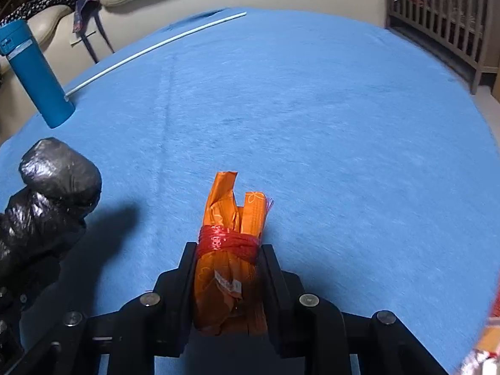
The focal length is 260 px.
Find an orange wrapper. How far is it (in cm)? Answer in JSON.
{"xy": [227, 292], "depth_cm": 9.2}
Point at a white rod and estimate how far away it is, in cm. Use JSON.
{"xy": [241, 14], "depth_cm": 58.3}
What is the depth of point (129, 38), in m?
0.678
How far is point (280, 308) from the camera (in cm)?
7.3
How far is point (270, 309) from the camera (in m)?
0.078
